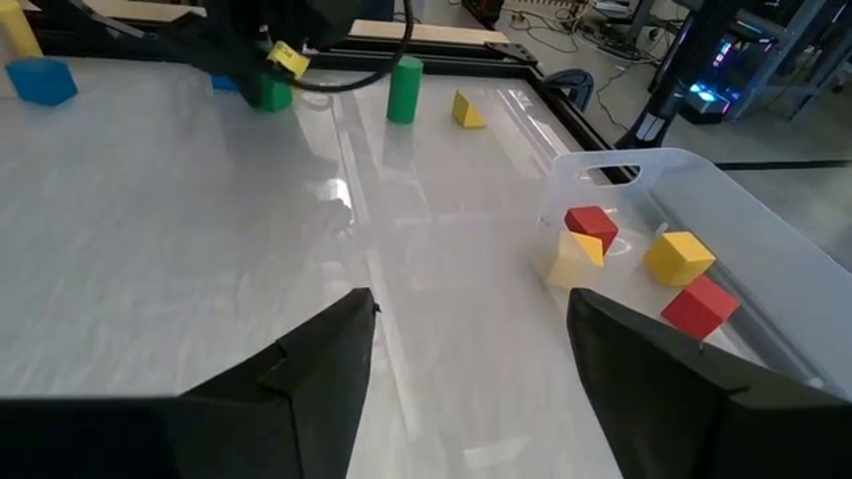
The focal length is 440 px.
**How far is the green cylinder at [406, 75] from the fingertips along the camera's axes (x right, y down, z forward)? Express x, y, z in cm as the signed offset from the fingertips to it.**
[-2.9, -18.3, 32.4]

